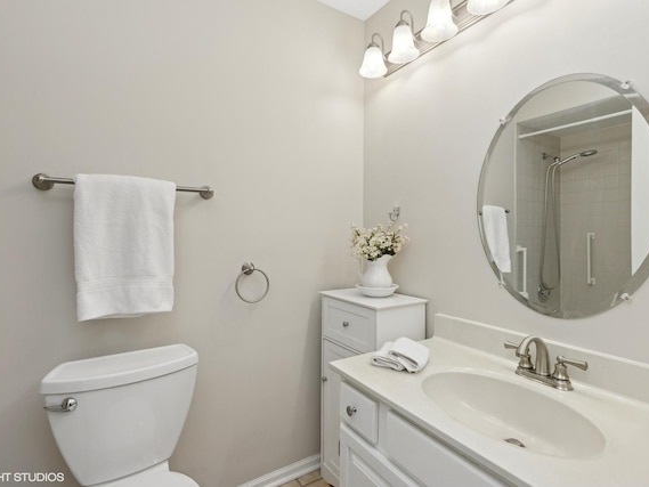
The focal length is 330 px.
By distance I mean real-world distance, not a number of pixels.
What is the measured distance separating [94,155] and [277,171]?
0.74 metres

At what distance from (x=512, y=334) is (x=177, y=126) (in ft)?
5.12

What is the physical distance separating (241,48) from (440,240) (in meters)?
1.28

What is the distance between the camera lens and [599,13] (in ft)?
3.18

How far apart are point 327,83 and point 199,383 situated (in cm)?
162

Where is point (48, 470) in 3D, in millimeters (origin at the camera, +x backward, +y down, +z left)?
(-1236, 815, 990)

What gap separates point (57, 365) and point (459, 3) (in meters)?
2.07

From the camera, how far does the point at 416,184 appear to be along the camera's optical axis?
1601mm

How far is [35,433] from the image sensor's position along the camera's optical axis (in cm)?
121

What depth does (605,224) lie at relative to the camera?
970 millimetres

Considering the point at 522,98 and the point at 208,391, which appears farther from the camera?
the point at 208,391

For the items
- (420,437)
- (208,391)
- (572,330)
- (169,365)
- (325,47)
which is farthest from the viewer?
(325,47)

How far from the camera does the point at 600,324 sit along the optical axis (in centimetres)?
97

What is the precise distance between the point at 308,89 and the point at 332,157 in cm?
37

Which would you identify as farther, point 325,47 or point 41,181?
point 325,47

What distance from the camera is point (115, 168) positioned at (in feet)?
4.36

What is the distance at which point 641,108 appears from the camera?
892 millimetres

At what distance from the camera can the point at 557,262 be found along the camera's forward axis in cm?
109

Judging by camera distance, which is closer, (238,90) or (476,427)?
(476,427)

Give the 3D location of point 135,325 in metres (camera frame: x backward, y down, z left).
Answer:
(-1.36, 0.33, 0.75)

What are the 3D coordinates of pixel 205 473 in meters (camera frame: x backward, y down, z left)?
(-1.51, 1.03, 0.53)

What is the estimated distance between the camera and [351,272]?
1.93 meters

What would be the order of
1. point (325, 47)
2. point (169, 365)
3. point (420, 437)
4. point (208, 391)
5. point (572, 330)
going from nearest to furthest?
point (420, 437) → point (572, 330) → point (169, 365) → point (208, 391) → point (325, 47)
